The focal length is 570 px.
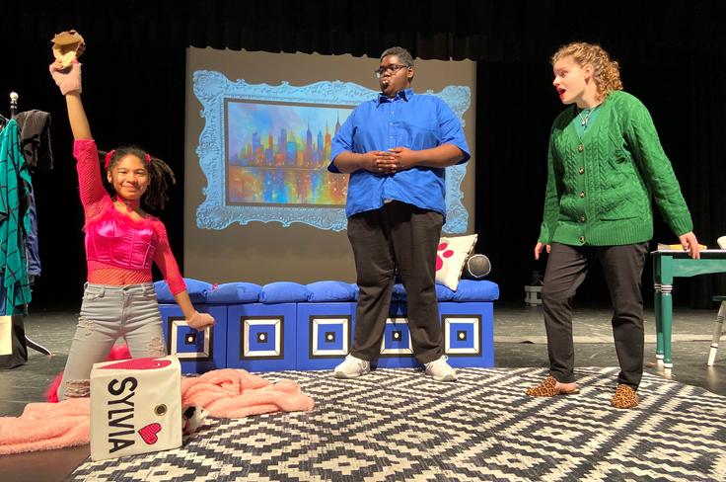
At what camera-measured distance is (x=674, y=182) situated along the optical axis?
195 centimetres

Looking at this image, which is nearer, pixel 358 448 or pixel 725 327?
pixel 358 448

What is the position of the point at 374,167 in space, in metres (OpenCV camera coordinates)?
(0.05, -0.31, 2.36)

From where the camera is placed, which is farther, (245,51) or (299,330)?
(245,51)

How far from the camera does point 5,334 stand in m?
2.31

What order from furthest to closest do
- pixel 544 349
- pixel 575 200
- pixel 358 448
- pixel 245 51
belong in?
1. pixel 245 51
2. pixel 544 349
3. pixel 575 200
4. pixel 358 448

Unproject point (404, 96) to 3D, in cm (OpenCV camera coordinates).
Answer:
(18, -64, 251)

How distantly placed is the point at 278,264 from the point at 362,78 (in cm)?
208

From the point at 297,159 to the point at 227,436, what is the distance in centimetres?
425

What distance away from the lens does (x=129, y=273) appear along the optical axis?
5.92ft

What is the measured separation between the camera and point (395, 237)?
2438 mm

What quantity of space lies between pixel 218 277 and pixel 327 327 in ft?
10.8

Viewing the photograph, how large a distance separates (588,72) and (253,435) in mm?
1678

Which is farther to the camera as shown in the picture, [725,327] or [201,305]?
[725,327]

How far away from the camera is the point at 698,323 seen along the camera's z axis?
199 inches

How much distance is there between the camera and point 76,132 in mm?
1701

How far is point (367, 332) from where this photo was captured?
2.47 metres

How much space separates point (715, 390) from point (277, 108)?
14.6 feet

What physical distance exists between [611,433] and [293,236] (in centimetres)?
440

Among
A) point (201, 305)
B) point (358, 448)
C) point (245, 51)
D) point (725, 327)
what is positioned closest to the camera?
point (358, 448)

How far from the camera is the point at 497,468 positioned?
1.32 meters

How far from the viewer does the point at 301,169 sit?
5.61 metres

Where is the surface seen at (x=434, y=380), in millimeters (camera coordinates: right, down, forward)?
(297, 579, 2359)
